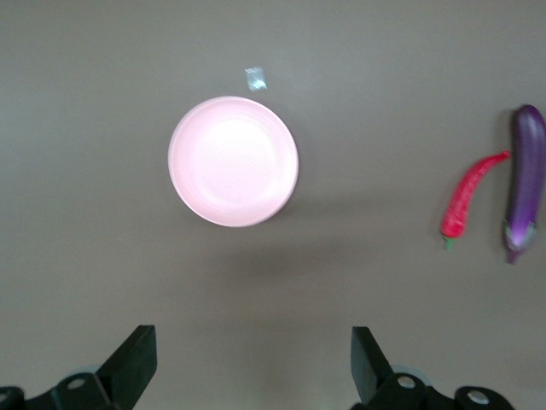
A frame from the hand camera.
Because of the eggplant, which side of the frame is the safe lane, right or left?
1) right
2) left
-> 2
Would you need to add to the red chili pepper at (454,225)'s x-coordinate to reach the centre's x?
1) yes
2) no
-> 2
